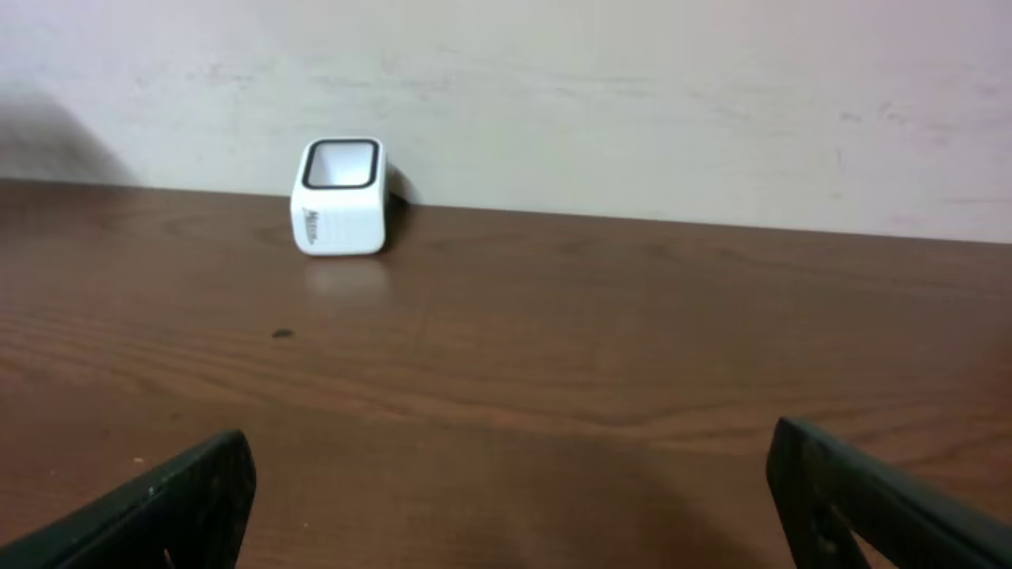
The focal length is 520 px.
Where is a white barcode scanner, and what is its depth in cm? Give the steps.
Pixel: (339, 192)
Opposite edges: (291, 196), (386, 196)
Size in the image = 386 − 291 = 95 px
Real size ≈ 8.8 cm
Depth = focal length × real size ÷ size in the image = 520 × 8.8 ÷ 95 = 48.2 cm
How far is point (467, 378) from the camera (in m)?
0.36
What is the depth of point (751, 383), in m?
0.36
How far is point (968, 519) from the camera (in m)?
0.06
